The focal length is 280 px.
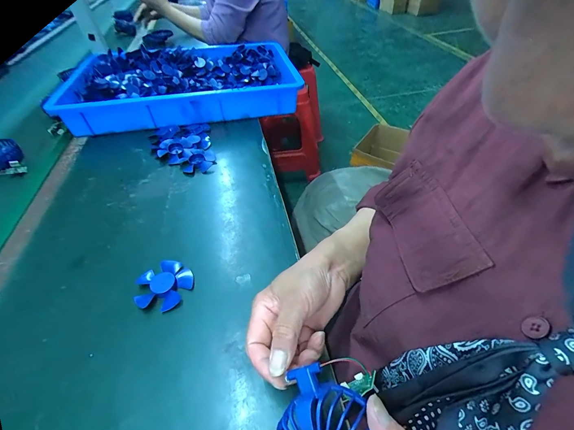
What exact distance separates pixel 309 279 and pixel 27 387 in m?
0.324

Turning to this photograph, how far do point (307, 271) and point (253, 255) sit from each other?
0.161 meters

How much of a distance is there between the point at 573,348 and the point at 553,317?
27 mm

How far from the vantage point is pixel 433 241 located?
0.683ft

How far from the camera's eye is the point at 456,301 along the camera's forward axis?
0.610 feet

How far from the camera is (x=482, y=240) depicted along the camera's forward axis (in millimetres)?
184

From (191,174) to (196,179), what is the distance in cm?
1.7

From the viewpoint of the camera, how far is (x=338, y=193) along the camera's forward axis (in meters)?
0.952

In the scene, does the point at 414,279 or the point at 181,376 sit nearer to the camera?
the point at 414,279

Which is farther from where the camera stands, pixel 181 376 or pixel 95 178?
pixel 95 178

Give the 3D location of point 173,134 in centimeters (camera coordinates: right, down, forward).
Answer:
(-25.6, -18.1, 62.4)

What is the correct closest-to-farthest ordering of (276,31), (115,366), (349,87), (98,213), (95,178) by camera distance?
(115,366)
(98,213)
(95,178)
(276,31)
(349,87)

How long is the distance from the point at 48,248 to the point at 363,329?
459 millimetres

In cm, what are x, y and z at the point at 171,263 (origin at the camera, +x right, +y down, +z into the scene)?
(-16.3, 6.8, 39.2)

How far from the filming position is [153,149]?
611mm

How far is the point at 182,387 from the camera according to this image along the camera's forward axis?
289 mm

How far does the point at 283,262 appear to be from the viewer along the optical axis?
399 millimetres

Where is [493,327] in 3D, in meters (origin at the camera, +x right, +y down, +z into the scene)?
(0.123, 0.067, 0.165)

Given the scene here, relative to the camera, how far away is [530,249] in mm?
166

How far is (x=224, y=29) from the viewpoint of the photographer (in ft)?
3.211

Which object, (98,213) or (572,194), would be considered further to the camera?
(98,213)

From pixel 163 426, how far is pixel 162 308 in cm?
12.5

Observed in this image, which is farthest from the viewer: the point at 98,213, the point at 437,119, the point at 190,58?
the point at 190,58
